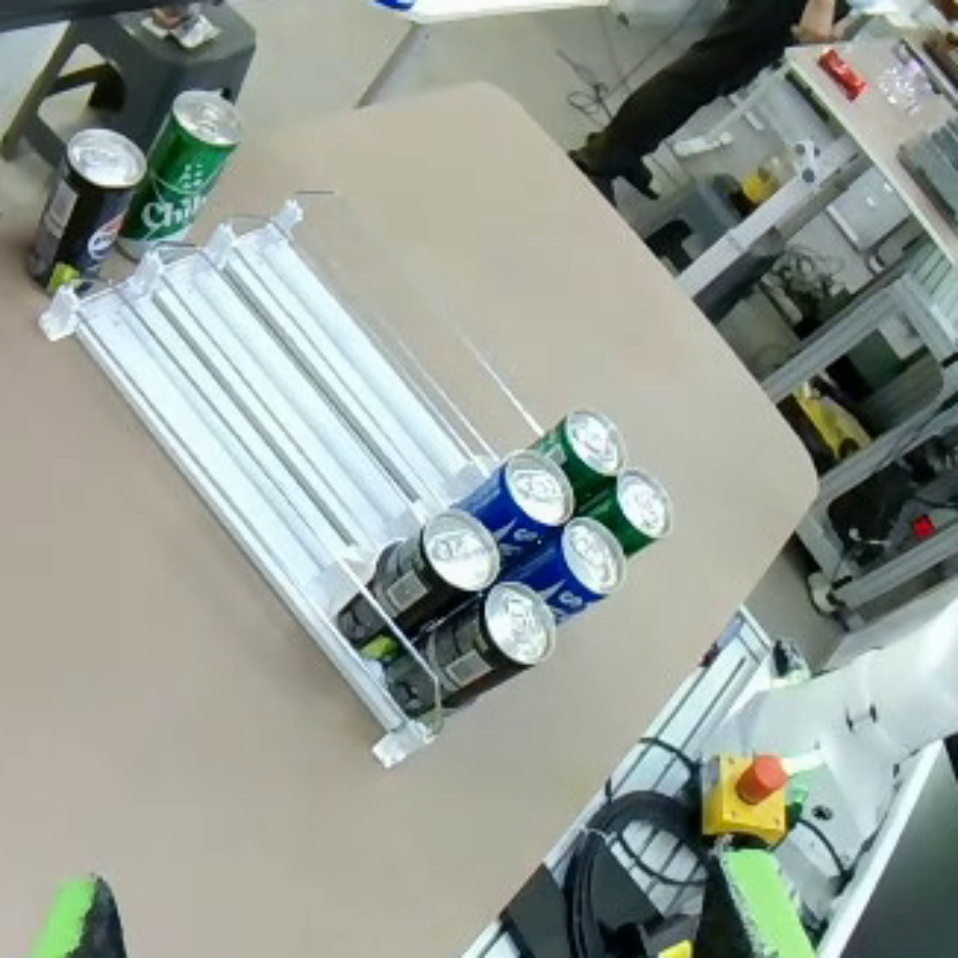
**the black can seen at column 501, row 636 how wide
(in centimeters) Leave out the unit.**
4.7

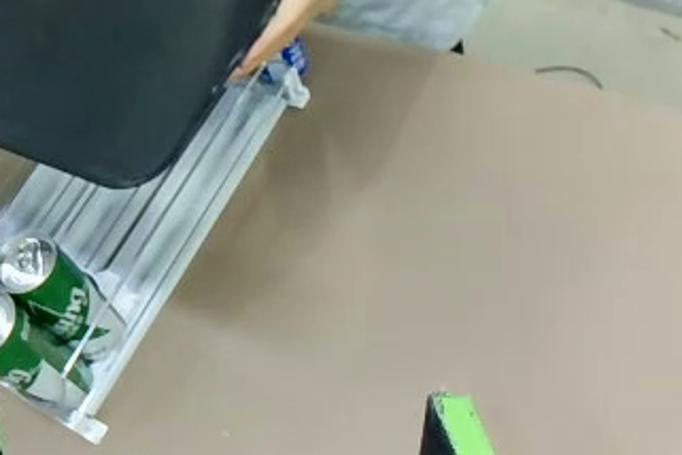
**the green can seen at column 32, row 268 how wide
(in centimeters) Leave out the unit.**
4.8

